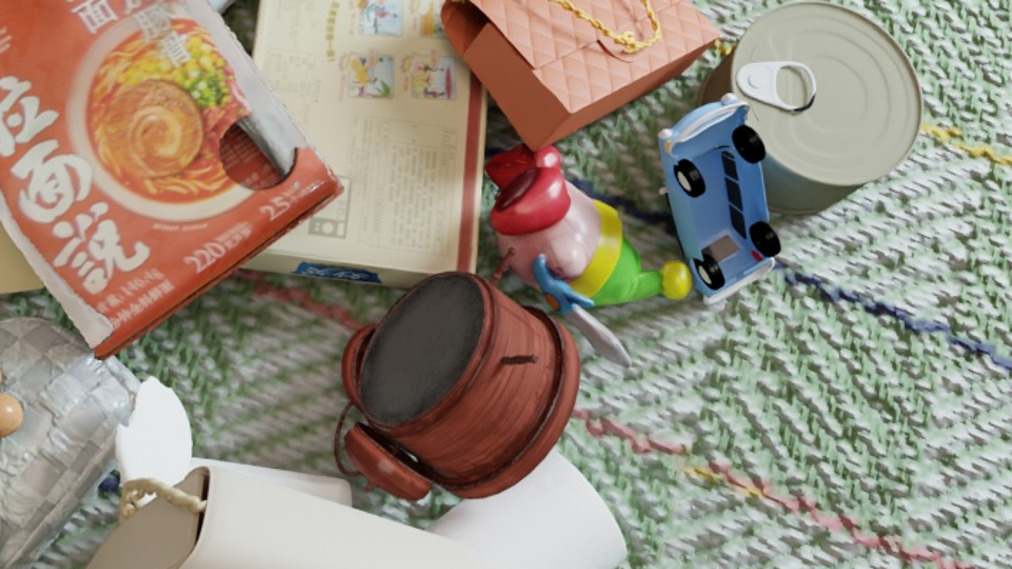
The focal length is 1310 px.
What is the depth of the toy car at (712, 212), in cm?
81.3
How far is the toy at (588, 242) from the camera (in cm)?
80.7
